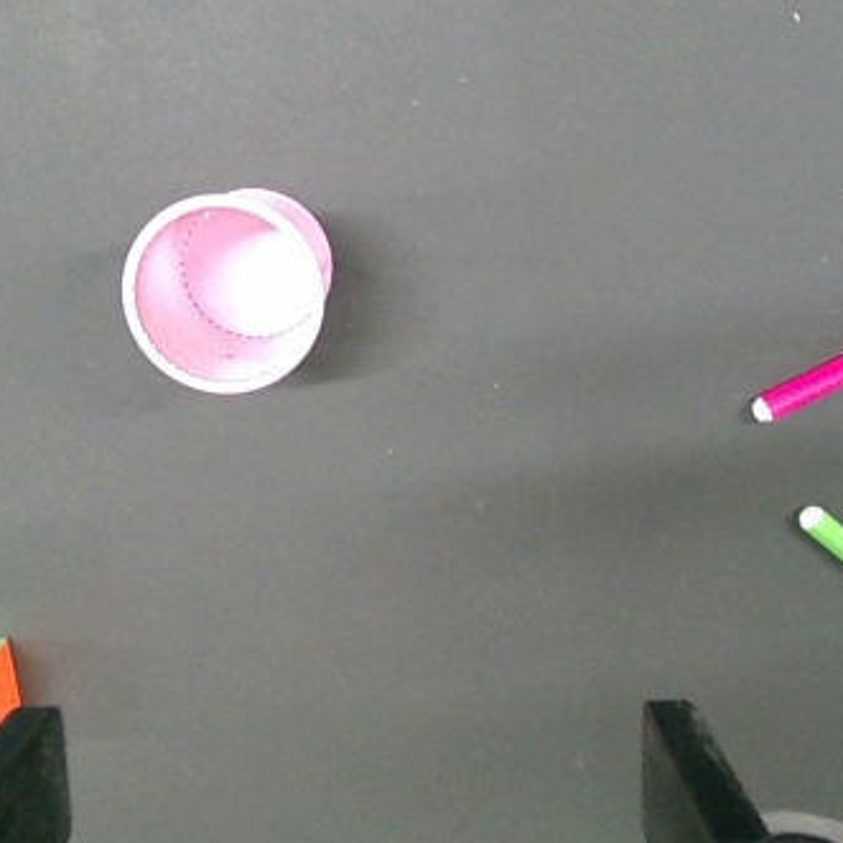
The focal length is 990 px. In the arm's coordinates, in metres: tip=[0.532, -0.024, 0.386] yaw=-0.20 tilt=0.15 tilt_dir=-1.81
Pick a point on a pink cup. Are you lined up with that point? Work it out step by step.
Pink cup: pixel (227, 276)
Going straight down, the gripper lands at: (405, 343)
Error right in the image ≈ -0.095 m
Error up in the image ≈ 0.040 m
Image right, in the arm's axes = (cos(yaw), sin(yaw)) = (cos(-0.20), sin(-0.20)) = (0.980, -0.199)
Image up, in the arm's axes = (-sin(yaw), cos(yaw)) = (0.199, 0.980)
Move = error right × image right + error up × image up = -0.095 × (0.980, -0.199) + 0.040 × (0.199, 0.980) = (-0.085, 0.058) m
Target = tip + move = (0.532, -0.024) + (-0.085, 0.058) = (0.447, 0.034) m
Length of the move = √((-0.085)² + 0.058²) = 0.103 m
Lined up (within 0.02 m)? 0.103 ≥ 0.02, so no
